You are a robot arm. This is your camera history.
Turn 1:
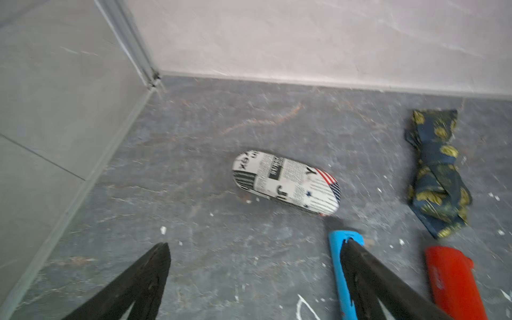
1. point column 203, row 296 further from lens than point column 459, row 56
no
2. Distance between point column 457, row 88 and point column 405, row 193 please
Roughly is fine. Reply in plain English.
Between point column 457, row 88 and point column 405, row 193, the distance is 12 inches.
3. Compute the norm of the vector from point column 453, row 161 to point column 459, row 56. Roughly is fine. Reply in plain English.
The straight-line distance between point column 453, row 161 and point column 459, row 56 is 9 inches.
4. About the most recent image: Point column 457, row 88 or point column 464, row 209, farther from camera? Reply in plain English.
Checking point column 457, row 88 against point column 464, row 209, the farther from the camera turns out to be point column 457, row 88.
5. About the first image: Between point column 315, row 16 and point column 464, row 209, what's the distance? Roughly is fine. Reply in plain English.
As the crow flies, point column 315, row 16 to point column 464, row 209 is 14 inches.
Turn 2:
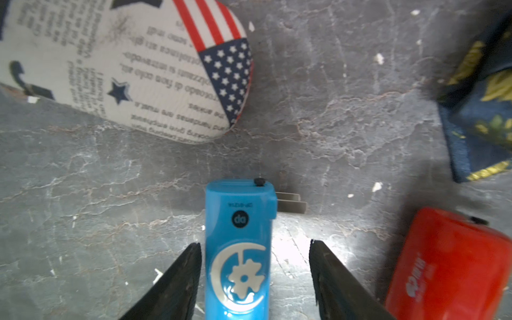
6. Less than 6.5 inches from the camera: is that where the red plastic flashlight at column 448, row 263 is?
yes
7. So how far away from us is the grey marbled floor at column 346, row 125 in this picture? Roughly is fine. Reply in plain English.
From the viewpoint of this photo, the grey marbled floor at column 346, row 125 is 4 inches away.
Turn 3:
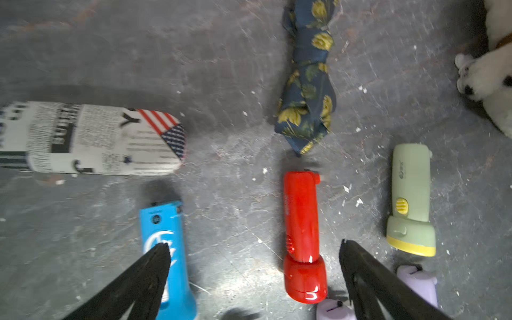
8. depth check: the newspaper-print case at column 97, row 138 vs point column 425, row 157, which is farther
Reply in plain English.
Between the newspaper-print case at column 97, row 138 and point column 425, row 157, the more distant from the lens is point column 425, row 157.
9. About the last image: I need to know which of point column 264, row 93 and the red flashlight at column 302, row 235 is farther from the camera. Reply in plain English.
Of point column 264, row 93 and the red flashlight at column 302, row 235, the camera is farther from point column 264, row 93.
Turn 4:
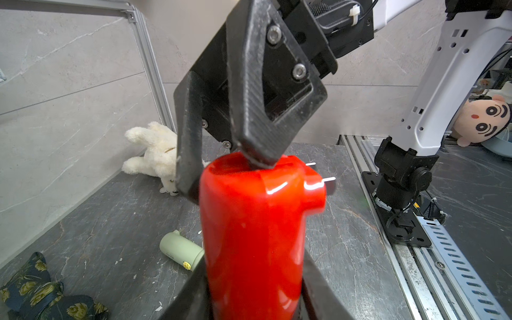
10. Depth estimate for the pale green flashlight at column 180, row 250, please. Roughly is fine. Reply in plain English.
The distance from the camera to the pale green flashlight at column 180, row 250 is 12 inches.
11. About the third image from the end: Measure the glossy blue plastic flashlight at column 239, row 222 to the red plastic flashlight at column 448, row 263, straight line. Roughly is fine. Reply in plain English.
Between the glossy blue plastic flashlight at column 239, row 222 and the red plastic flashlight at column 448, row 263, the distance is 4 inches.
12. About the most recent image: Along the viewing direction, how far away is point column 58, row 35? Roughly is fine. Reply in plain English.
Looking through the camera, point column 58, row 35 is about 17 inches away.
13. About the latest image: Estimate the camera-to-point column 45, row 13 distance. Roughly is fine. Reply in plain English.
Point column 45, row 13 sits 16 inches from the camera.
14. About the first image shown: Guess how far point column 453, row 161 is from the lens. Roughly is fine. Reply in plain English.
The camera is separated from point column 453, row 161 by 10 inches.
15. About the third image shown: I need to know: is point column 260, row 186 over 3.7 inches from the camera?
yes
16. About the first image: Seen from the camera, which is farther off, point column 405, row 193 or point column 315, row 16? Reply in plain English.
Of point column 405, row 193 and point column 315, row 16, the camera is farther from point column 315, row 16.
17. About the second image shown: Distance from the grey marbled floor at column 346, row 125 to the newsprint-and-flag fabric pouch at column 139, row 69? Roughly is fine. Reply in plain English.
Between the newsprint-and-flag fabric pouch at column 139, row 69 and the grey marbled floor at column 346, row 125, the distance is 4 inches.
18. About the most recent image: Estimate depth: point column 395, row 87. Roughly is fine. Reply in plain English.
Measured from the camera, point column 395, row 87 is 24 inches away.
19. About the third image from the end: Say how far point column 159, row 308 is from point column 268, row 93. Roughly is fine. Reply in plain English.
Going straight from point column 159, row 308 to point column 268, row 93 covers 4 inches.
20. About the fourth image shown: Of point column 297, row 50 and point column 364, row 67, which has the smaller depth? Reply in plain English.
Of point column 297, row 50 and point column 364, row 67, the shallower in depth is point column 297, row 50.
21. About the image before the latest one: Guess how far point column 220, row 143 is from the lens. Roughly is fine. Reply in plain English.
The depth of point column 220, row 143 is 8 inches.
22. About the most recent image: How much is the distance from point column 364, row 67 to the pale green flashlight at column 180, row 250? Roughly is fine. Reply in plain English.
The direct distance between point column 364, row 67 and the pale green flashlight at column 180, row 250 works out to 28 inches.
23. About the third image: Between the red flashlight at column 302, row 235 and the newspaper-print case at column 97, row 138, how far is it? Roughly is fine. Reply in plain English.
Going straight from the newspaper-print case at column 97, row 138 to the red flashlight at column 302, row 235 covers 8 inches.
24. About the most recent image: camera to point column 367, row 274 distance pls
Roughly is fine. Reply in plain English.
Point column 367, row 274 has a depth from the camera of 12 inches.
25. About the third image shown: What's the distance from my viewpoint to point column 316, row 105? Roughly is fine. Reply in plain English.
Point column 316, row 105 appears at a camera distance of 7 inches.
